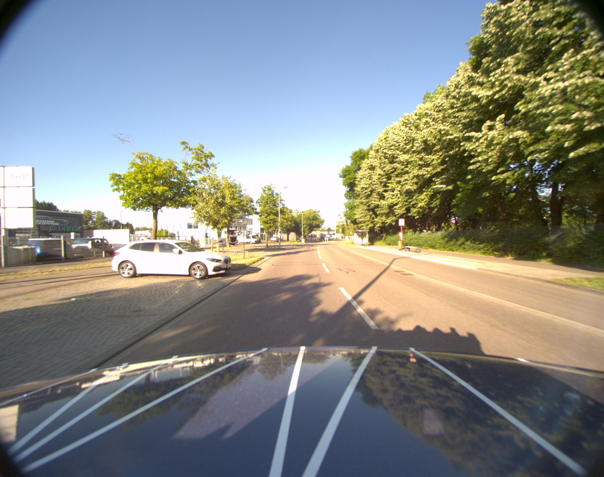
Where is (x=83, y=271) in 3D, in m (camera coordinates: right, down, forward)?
(-10.46, 1.45, 10.10)

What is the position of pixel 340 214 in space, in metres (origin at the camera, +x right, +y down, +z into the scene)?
(7.27, -5.09, 41.19)

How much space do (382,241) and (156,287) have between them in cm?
3294

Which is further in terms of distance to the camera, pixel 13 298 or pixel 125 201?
pixel 125 201

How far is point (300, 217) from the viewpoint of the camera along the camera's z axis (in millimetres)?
65054

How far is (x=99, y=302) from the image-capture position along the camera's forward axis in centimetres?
546

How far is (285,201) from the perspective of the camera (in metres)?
32.4

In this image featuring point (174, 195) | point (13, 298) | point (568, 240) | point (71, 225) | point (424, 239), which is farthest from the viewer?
point (71, 225)

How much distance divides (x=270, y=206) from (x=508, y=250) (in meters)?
24.7

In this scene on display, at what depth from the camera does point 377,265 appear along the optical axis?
12.5 metres

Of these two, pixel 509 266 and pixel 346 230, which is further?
pixel 346 230

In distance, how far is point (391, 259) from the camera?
14866 millimetres

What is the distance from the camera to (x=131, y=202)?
44.7 feet

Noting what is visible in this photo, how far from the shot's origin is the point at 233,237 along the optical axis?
4323 cm

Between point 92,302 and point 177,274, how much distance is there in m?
2.53

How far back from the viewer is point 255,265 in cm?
1285

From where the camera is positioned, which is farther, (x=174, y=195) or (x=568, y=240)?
(x=174, y=195)

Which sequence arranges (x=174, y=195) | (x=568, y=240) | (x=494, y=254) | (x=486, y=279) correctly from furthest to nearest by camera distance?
(x=174, y=195), (x=494, y=254), (x=568, y=240), (x=486, y=279)

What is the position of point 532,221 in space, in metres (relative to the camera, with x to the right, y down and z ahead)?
(15.38, -1.32, 14.25)

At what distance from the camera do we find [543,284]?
6658 millimetres

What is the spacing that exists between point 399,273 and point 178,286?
31.1 feet

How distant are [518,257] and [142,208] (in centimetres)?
2396

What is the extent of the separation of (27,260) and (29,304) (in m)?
10.1
